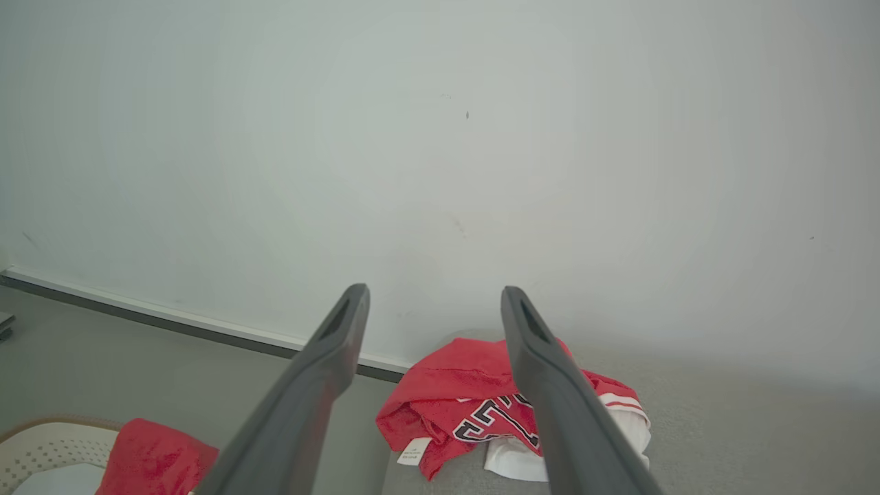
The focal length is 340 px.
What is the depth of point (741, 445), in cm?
36.5
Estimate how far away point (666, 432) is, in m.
0.370
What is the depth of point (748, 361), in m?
0.620
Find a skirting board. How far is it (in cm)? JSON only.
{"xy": [392, 365], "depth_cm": 74.8}
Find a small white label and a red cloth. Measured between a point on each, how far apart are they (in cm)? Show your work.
Small white label: pixel (410, 456), depth ≈ 33.0 cm
Red cloth: pixel (456, 403), depth ≈ 34.2 cm
Gap in the image plane ≈ 6.6 cm
Depth gap = 34.2 − 33.0 = 1.2 cm
Total distance = √(gap in the image plane² + depth gap²) = √(6.6² + 1.2²) = 6.7 cm
